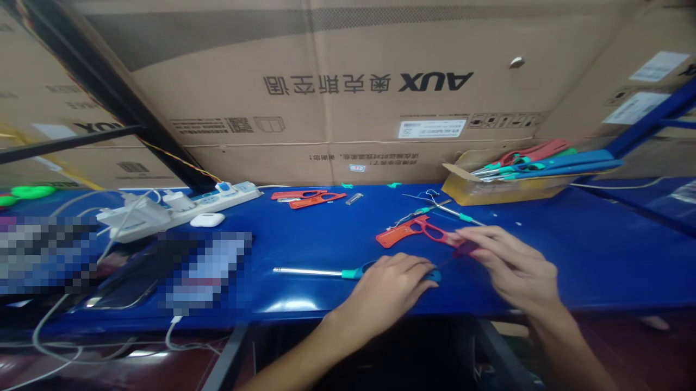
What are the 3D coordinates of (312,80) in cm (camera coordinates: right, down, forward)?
(-7.6, -28.1, 32.3)

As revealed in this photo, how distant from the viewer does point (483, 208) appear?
17.94 inches

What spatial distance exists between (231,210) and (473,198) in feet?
1.949

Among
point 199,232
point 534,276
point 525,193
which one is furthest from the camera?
point 525,193

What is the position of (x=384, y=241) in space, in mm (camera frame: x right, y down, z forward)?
(60, 120, 344)

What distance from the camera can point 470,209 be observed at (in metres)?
0.452

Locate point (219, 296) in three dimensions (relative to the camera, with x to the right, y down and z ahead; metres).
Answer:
(-0.225, 0.224, 0.293)

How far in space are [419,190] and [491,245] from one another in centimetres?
34.8

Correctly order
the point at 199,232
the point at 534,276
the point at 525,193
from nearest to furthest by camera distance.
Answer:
the point at 534,276, the point at 199,232, the point at 525,193

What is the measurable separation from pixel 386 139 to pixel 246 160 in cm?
37.3

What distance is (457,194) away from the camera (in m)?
0.448

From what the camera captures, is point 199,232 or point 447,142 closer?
point 199,232

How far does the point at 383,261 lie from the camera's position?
26.9 cm

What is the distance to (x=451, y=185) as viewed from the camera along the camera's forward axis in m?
0.471

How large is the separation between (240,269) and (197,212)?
219mm

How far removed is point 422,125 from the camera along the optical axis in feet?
1.285

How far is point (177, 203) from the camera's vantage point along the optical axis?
15.47 inches

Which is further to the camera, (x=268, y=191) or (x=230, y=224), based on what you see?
(x=268, y=191)

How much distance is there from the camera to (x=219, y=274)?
0.303 m

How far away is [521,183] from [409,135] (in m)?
0.295

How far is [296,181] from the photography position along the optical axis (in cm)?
52.9

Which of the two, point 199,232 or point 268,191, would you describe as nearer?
point 199,232

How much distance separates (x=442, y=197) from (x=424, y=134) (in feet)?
0.725
